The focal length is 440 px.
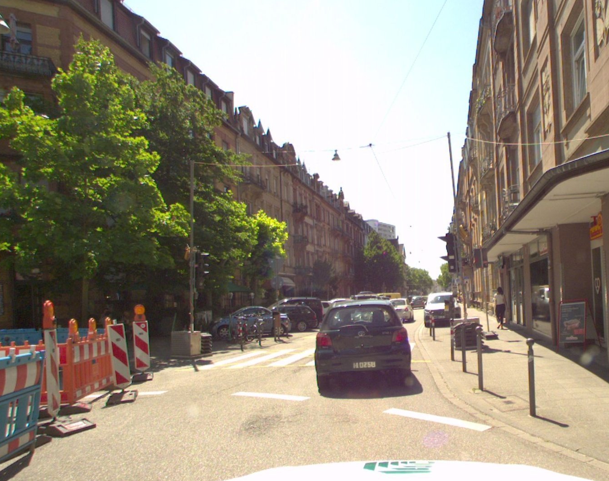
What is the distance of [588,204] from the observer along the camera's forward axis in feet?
24.3

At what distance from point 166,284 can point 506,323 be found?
585 inches

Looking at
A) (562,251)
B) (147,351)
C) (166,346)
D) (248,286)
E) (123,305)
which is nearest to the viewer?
(562,251)

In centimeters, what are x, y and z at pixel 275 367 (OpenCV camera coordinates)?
(-67, 303, 1069)

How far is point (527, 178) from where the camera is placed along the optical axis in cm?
634

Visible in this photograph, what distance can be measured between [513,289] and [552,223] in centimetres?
516

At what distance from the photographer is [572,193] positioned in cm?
659

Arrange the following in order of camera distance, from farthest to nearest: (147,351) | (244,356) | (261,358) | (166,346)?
(166,346), (244,356), (261,358), (147,351)

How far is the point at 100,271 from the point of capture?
62.4 feet

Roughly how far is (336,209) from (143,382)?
7252 centimetres

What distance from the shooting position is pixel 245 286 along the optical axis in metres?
34.5

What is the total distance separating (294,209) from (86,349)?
4662 cm

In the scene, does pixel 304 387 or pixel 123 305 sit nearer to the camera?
pixel 304 387

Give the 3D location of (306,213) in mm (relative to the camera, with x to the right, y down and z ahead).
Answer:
(594, -3464, 61955)

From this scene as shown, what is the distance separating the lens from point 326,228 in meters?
72.6

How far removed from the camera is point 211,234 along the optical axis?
23.3 m

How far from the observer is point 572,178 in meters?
5.72

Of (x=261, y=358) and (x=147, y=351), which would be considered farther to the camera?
(x=261, y=358)

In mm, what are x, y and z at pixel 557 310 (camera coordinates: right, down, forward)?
(5785, 1532, 9118)

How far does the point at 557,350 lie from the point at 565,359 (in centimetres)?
134

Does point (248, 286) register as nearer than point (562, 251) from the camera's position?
No

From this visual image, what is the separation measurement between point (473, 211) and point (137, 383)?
23751mm

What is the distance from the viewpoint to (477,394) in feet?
19.9
